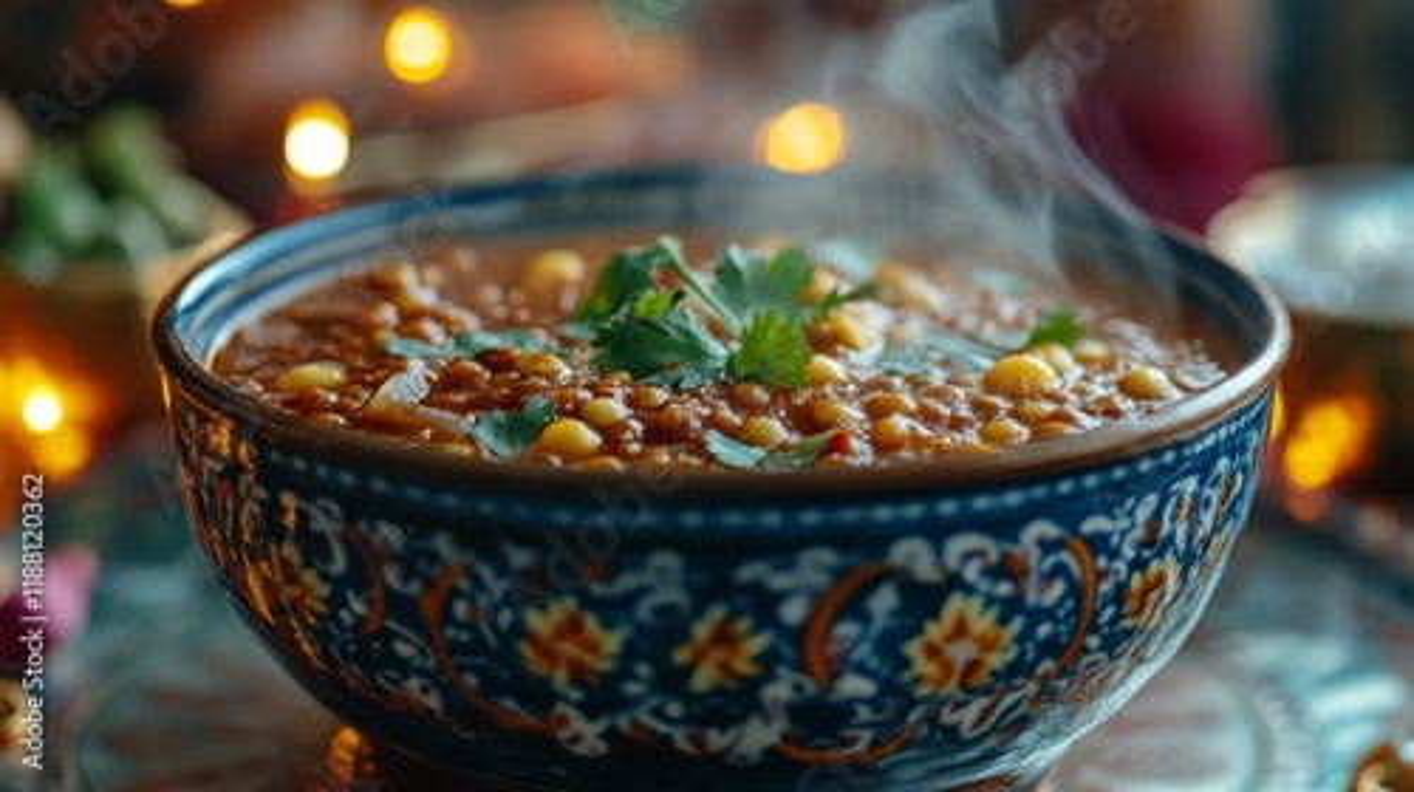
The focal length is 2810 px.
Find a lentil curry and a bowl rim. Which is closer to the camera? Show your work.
Lentil curry: pixel (708, 357), depth ≈ 42.1 cm
Bowl rim: pixel (697, 482), depth ≈ 36.2 cm
Compare the depths: 36.2 < 42.1
Answer: bowl rim
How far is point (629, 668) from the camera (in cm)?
37.2
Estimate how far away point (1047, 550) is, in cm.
37.5
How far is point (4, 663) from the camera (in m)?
0.471
